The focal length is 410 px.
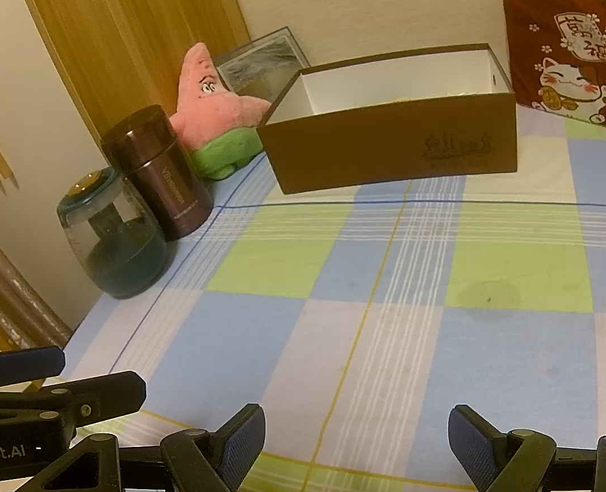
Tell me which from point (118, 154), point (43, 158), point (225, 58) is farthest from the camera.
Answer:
point (225, 58)

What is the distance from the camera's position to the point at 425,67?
67.4 centimetres

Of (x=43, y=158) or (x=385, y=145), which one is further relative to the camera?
(x=43, y=158)

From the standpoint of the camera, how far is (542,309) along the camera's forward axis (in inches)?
13.60

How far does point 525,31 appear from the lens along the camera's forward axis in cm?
55.7

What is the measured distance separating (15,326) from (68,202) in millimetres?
929

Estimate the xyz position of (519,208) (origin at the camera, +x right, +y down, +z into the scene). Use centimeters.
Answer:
(25.8, -5.2, 46.2)

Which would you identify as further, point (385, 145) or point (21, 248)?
point (21, 248)

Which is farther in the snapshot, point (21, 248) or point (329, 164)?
point (21, 248)

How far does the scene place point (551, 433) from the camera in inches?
10.05

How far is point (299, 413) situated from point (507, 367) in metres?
0.185

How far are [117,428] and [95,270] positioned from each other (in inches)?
9.07

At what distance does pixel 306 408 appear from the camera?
1.145ft

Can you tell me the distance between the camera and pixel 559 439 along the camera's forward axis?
0.249 metres

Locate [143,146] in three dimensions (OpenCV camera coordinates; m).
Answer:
(-0.227, -0.146, 0.559)

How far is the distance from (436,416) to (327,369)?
0.367ft

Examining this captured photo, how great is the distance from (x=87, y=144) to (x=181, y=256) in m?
0.253

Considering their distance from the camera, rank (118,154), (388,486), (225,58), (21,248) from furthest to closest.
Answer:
(21,248) > (225,58) > (118,154) > (388,486)

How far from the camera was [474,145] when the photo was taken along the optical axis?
1.662ft

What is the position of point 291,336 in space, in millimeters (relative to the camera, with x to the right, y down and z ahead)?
(-13, 91, 421)

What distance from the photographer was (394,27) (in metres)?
0.807

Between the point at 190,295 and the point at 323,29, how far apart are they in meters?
0.671

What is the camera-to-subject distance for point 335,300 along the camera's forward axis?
440 millimetres
